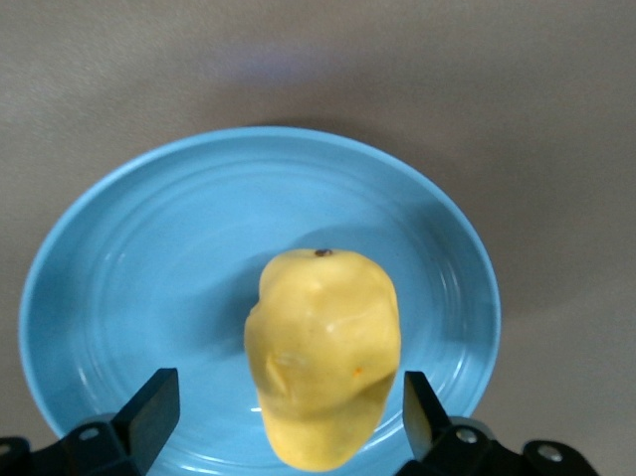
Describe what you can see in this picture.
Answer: A lumpy yellow object that looks like a potato or a piece of fruit sits on a round blue plate. The plate rests on a plain grey-brown surface. Two black gripper fingers reach in from the bottom of the view.
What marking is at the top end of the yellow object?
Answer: A small dark brown spot
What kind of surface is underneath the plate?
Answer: A plain grey-brown surface
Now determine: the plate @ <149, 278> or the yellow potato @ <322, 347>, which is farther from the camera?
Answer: That would be the plate.
